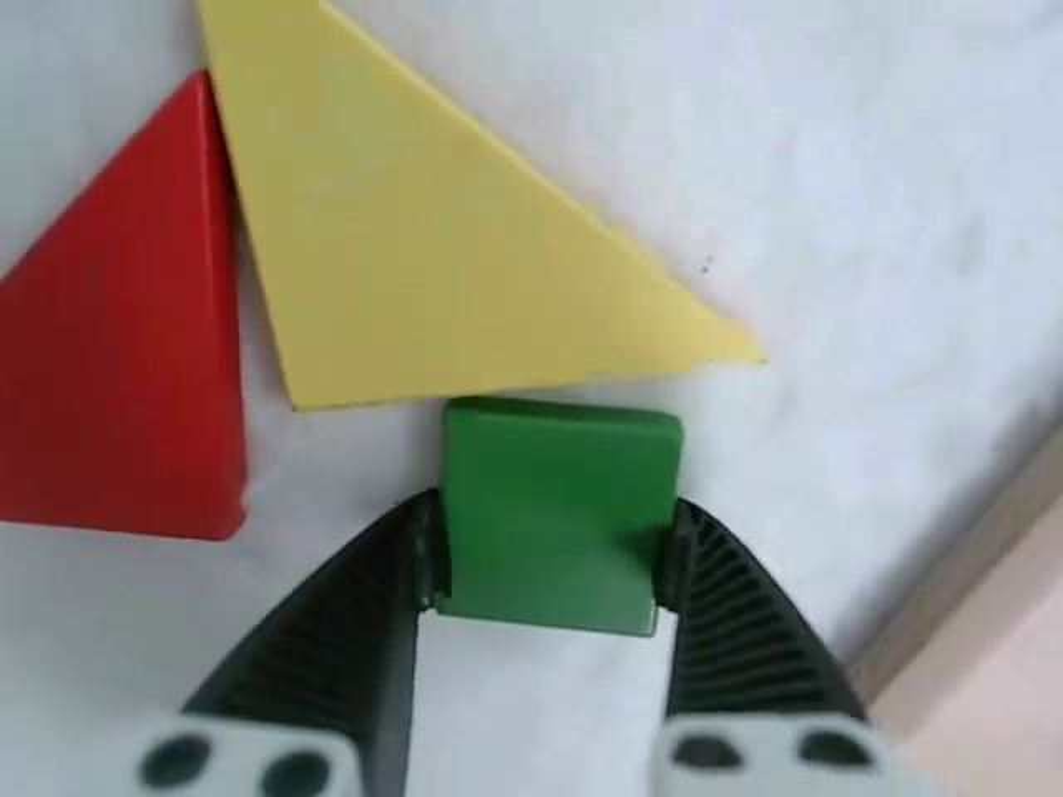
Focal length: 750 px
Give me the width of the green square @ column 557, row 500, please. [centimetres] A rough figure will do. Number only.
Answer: 4
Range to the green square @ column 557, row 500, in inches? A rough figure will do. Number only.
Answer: 5
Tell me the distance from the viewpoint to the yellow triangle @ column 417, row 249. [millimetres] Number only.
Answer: 105
